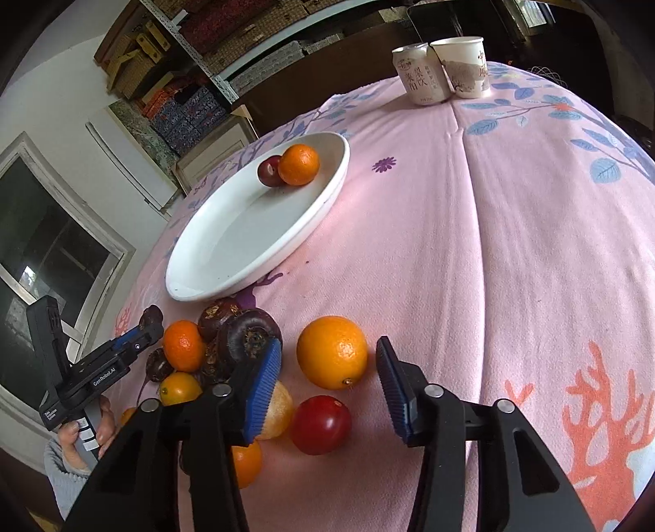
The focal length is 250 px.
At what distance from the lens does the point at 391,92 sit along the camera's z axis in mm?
344

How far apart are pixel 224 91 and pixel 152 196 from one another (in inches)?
29.22

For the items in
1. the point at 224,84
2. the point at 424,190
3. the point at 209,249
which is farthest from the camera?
the point at 224,84

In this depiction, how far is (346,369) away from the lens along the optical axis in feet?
0.357

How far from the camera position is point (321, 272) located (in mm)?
183

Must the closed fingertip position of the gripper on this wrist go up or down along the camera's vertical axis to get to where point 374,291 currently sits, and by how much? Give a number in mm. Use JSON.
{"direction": "up", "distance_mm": 29}

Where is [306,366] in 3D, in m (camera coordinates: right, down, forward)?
(-0.011, 0.042, 0.115)

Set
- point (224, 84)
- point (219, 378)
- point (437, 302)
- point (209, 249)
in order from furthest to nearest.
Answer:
point (224, 84) → point (209, 249) → point (219, 378) → point (437, 302)

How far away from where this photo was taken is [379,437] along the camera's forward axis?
0.099 meters

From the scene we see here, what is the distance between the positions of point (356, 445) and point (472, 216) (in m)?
0.149

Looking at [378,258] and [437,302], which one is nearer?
[437,302]

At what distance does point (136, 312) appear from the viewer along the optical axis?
346 millimetres

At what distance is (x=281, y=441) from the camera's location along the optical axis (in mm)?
121

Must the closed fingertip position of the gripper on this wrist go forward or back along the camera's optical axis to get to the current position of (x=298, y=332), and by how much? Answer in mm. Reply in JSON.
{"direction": "forward", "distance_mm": 34}

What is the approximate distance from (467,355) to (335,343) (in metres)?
0.062

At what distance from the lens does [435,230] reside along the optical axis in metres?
0.151

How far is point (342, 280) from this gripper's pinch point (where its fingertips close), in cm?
5.4

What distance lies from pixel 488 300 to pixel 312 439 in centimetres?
10.7

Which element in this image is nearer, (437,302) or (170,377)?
(437,302)

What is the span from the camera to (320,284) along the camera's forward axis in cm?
17.7

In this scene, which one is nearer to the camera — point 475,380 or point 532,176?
point 475,380

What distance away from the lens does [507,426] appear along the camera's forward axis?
0.052 meters

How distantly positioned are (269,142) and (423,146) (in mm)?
370

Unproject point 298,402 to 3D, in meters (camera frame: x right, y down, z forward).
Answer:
(-0.018, 0.071, 0.132)

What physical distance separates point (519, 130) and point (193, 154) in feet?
4.897

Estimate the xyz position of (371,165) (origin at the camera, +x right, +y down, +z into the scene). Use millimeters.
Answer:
(42, -113, 232)

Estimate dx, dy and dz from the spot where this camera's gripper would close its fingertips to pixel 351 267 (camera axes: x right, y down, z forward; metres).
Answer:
(0.014, -0.044, 0.042)
